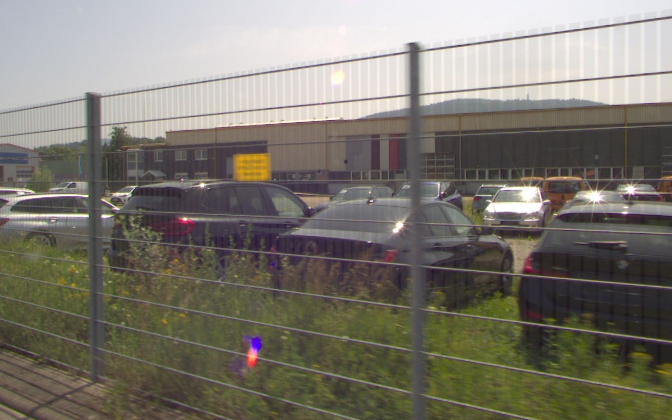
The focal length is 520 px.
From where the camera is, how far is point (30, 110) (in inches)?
159

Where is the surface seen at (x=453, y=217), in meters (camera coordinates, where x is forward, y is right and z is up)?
(2.35, 0.52, -0.03)

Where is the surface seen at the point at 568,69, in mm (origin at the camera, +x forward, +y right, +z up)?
(2177, 949, 559)

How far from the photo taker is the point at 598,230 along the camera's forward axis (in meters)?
2.17

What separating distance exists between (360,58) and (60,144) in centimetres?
263

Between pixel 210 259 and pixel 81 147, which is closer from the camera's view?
pixel 81 147

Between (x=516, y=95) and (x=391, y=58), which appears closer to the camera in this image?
(x=516, y=95)

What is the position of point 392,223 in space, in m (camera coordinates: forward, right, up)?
(2.55, 0.27, -0.06)

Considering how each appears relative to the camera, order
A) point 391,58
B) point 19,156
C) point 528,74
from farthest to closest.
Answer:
point 19,156, point 391,58, point 528,74

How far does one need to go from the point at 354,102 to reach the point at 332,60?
24 centimetres

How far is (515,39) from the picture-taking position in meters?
2.24

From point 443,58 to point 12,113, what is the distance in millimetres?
3835

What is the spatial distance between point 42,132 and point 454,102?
333 cm

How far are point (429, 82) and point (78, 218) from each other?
35.8 feet

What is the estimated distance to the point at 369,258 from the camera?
4.62m

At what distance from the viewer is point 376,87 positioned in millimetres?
2513

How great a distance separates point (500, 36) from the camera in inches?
85.3

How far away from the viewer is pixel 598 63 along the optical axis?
214 centimetres

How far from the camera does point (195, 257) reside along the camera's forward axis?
17.5 ft

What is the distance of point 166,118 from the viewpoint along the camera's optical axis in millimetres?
3225

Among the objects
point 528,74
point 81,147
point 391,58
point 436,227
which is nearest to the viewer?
point 528,74

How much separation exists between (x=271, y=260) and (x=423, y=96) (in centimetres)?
287

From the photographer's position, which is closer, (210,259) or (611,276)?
(611,276)
